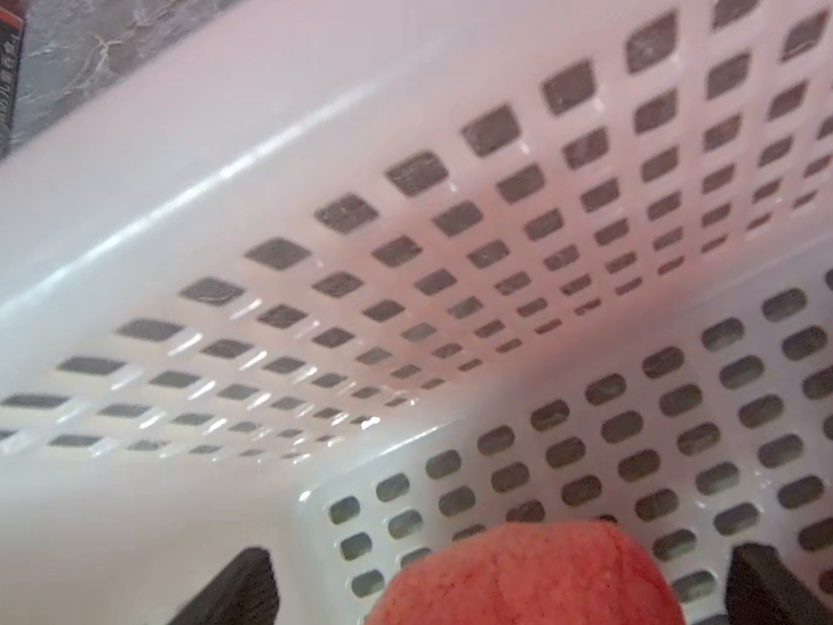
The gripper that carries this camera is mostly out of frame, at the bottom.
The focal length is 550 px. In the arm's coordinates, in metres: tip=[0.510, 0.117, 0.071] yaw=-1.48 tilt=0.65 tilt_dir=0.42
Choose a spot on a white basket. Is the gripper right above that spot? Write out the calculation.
White basket: at (395, 284)
Going straight down, the gripper lands at: (500, 576)
Gap right in the image ≈ -0.014 m
Gap up in the image ≈ 0.047 m
Image right, in the arm's axes = (cos(yaw), sin(yaw)) = (cos(-1.48), sin(-1.48)) = (0.091, -0.996)
Image up, in the arm's axes = (-sin(yaw), cos(yaw)) = (0.996, 0.091)
Move = gap right × image right + gap up × image up = -0.014 × (0.091, -0.996) + 0.047 × (0.996, 0.091) = (0.046, 0.018) m
Target = tip + move = (0.510, 0.117) + (0.046, 0.018) = (0.556, 0.135) m
Distance to move = √(0.046² + 0.018²) = 0.049 m
Lined up (within 0.02 m)? 0.049 ≥ 0.02, so no
